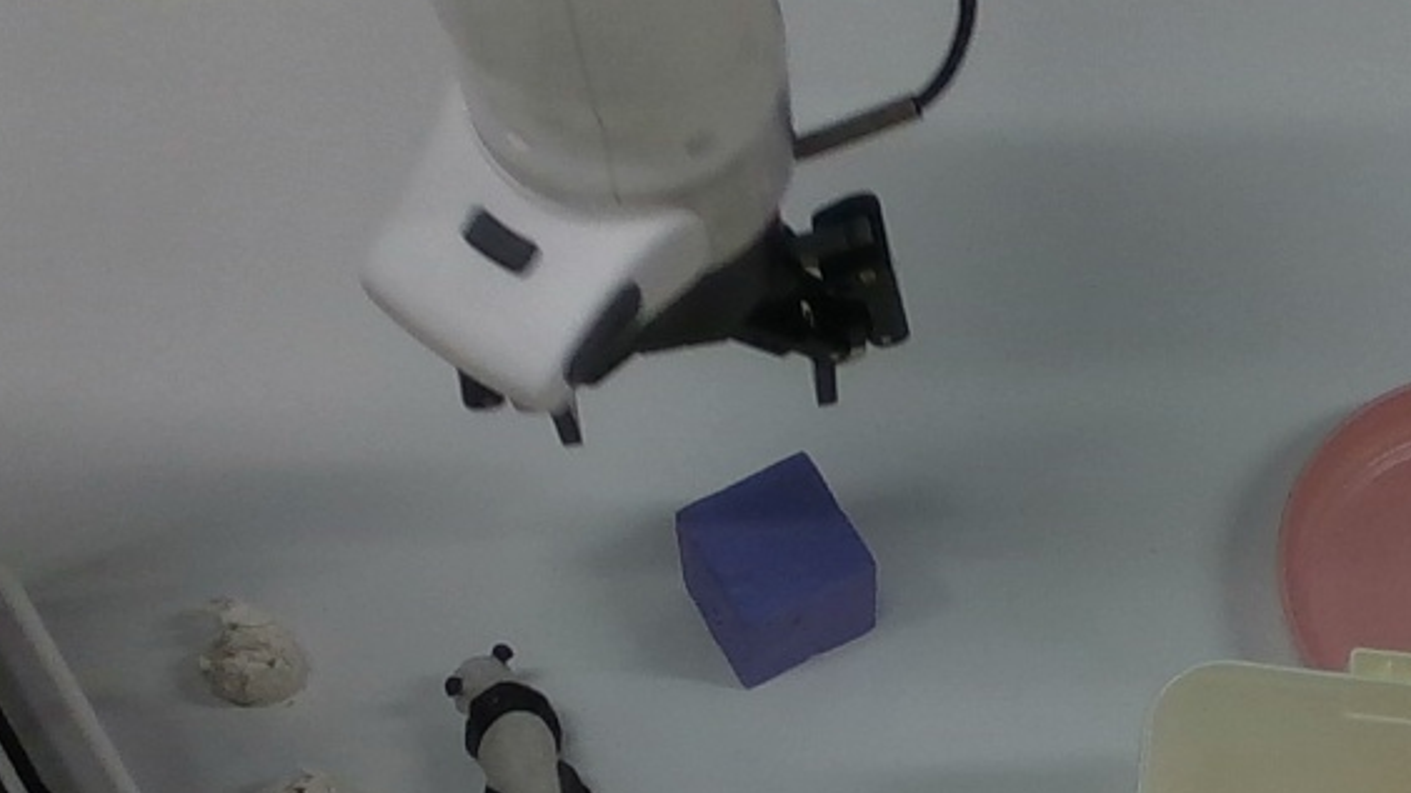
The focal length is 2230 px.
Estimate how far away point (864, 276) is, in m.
0.71
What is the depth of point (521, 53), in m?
0.53
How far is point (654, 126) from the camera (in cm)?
56.6
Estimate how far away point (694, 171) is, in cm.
58.9
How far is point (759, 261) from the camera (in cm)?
67.3
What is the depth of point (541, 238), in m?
0.60
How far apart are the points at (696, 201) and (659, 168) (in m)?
0.02
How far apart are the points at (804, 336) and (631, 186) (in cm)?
16.0
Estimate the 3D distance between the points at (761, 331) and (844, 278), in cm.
3.2
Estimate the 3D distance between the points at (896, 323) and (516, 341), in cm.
18.6
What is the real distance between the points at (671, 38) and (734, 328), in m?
0.20
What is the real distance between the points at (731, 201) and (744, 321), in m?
0.11
